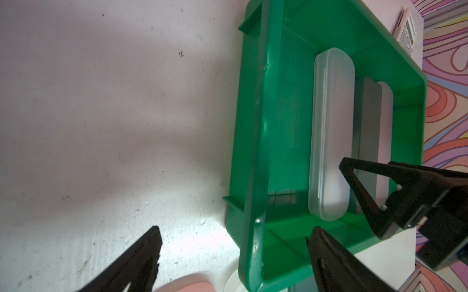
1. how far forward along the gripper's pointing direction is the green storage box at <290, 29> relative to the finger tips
0.170m
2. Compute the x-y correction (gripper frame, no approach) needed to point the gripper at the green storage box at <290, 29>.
Right: 0.066m, then up: 0.114m
